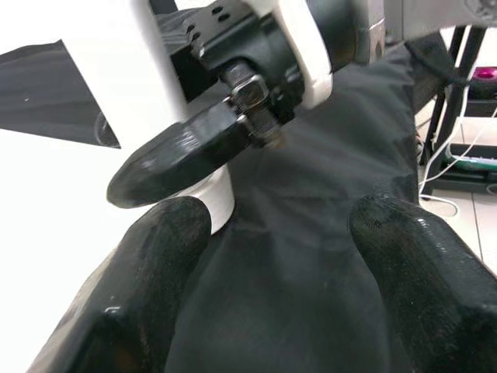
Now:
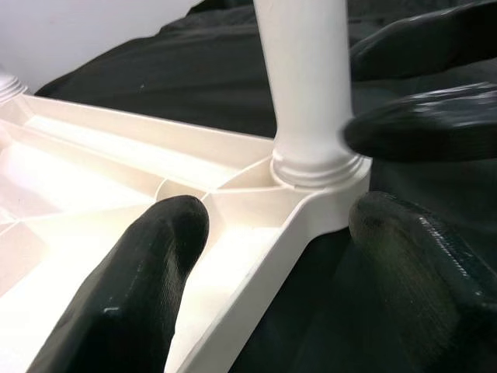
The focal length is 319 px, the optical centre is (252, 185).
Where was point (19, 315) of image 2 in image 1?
out of view
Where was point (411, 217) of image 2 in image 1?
on the gripper
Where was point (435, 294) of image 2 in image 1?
on the gripper
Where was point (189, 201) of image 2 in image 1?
on the gripper
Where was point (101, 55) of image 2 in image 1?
out of view
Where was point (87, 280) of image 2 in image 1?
on the gripper
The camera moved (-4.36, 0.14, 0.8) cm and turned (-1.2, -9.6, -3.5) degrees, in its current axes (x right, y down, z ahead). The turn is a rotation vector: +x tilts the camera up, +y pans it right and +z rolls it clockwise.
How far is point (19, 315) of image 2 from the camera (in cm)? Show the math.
In image 1: out of view, so can't triangulate
Estimated depth ≈ 19.8 cm
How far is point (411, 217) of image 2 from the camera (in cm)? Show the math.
In image 1: it moves with the camera, so can't triangulate
Estimated depth ≈ 7.3 cm
